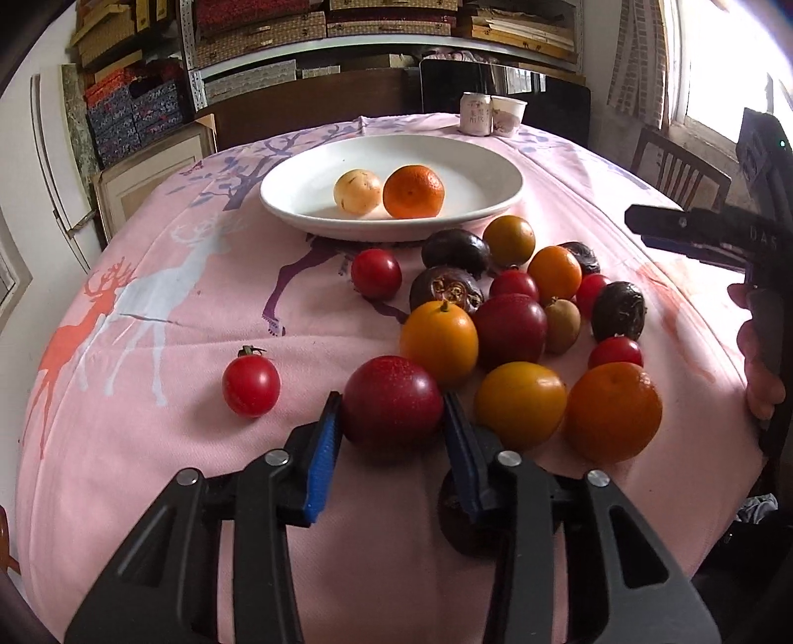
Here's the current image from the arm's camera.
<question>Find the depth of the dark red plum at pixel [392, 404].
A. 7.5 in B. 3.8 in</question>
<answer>B.</answer>
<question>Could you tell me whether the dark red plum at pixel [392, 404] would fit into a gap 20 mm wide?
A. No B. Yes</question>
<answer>A.</answer>
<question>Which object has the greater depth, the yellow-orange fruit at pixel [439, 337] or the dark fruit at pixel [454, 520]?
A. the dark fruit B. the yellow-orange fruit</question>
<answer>B.</answer>
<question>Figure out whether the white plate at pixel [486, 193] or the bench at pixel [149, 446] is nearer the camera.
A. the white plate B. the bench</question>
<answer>B.</answer>
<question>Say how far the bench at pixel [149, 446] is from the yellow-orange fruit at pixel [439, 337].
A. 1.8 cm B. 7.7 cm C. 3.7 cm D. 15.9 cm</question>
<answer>D.</answer>
